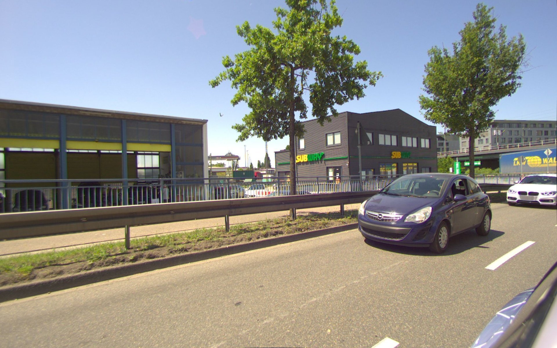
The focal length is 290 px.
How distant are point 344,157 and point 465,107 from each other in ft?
41.1

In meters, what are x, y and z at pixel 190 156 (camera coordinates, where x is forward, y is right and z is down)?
(23.48, -6.85, -1.11)

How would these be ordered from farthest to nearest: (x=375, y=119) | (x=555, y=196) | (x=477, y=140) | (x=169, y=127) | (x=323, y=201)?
(x=375, y=119), (x=169, y=127), (x=477, y=140), (x=555, y=196), (x=323, y=201)

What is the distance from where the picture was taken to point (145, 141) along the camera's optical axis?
752 inches

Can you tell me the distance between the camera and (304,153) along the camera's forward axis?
29902 mm

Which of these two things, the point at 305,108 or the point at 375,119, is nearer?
the point at 305,108

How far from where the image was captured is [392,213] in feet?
17.8

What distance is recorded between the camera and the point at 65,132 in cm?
1631

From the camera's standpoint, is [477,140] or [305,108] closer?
[305,108]

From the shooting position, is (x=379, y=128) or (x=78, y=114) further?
(x=379, y=128)

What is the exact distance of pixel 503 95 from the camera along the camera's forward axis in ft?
43.6

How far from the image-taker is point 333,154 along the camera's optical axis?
26885 millimetres

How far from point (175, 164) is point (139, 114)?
390 cm

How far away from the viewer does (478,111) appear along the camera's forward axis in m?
13.4

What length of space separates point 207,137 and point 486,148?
266ft

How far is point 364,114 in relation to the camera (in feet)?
88.9

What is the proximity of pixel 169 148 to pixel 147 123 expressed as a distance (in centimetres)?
211

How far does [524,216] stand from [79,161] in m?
30.1

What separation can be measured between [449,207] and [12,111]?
1983 cm

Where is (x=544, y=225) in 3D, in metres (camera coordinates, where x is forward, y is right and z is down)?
(8.04, 7.53, 1.47)

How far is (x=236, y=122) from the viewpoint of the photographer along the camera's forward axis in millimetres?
8940

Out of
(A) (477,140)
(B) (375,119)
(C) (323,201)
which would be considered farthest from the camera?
(B) (375,119)

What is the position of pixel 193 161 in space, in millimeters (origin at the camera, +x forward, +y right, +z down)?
(21222, -5952, -685)
